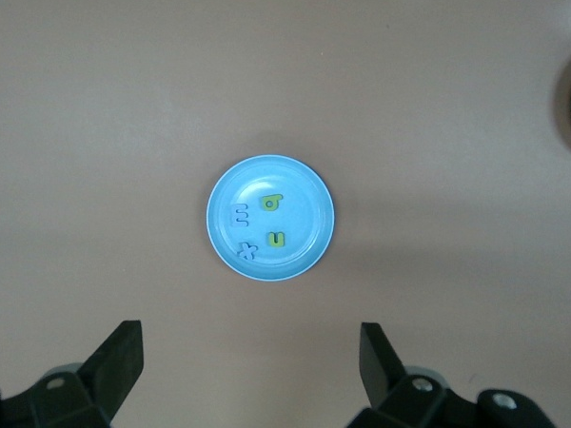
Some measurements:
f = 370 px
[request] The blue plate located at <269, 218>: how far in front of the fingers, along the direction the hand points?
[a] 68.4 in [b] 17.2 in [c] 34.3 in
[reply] b
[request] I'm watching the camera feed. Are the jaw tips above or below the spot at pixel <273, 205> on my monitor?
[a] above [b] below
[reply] b
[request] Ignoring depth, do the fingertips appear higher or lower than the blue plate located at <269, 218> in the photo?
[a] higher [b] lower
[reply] b
